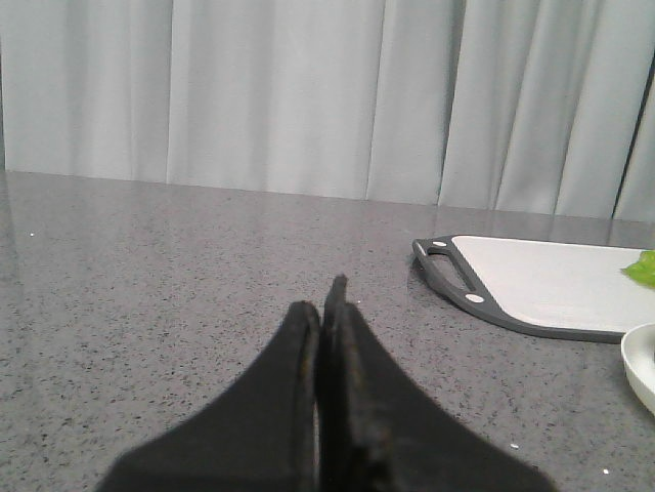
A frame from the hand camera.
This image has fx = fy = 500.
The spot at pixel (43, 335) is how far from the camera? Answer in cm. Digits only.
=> 33.3
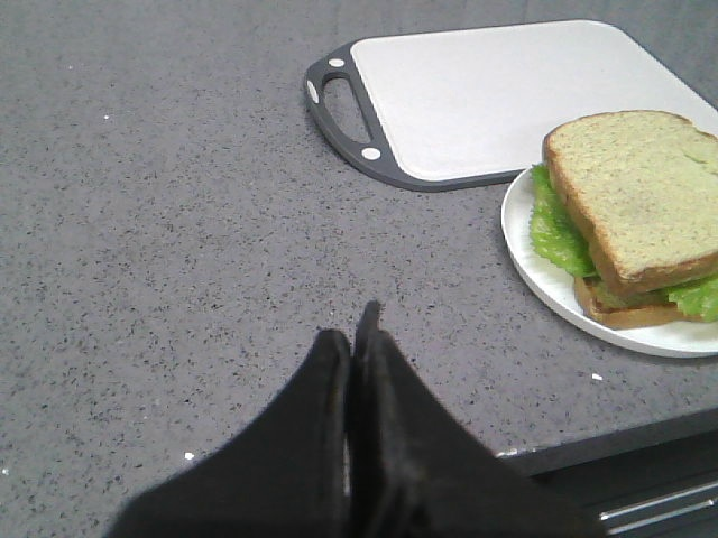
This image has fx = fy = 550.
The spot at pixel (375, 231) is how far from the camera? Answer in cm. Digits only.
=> 39.5
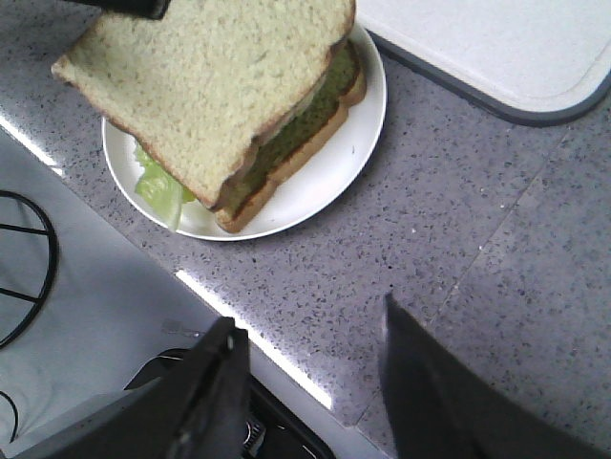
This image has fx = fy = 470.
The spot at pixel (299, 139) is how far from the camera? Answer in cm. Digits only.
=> 28.1
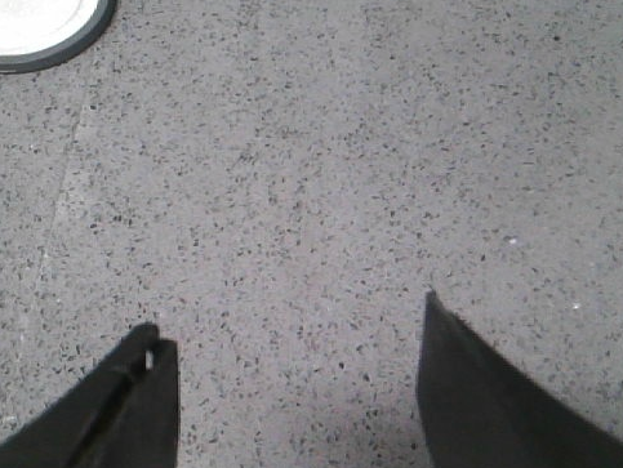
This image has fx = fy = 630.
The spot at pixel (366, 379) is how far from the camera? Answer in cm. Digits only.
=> 24.5
